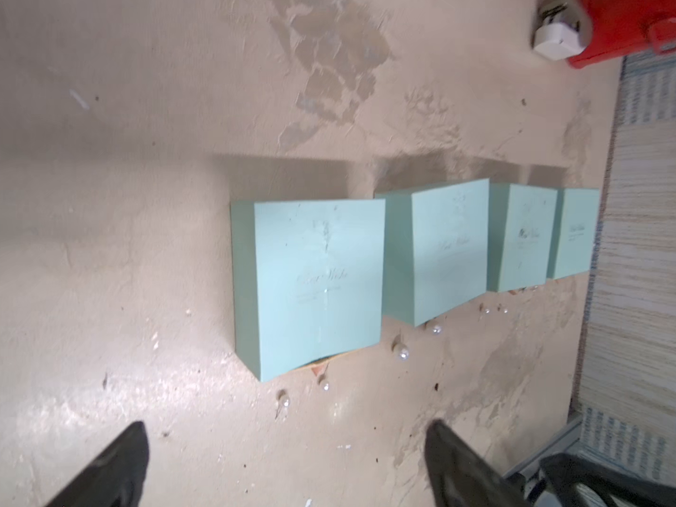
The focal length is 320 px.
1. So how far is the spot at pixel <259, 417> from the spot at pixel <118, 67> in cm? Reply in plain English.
About 20.6cm.
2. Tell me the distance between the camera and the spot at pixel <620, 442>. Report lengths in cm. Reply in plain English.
Its depth is about 57.2cm.
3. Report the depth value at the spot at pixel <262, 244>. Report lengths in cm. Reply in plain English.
It's roughly 16.0cm from the lens.
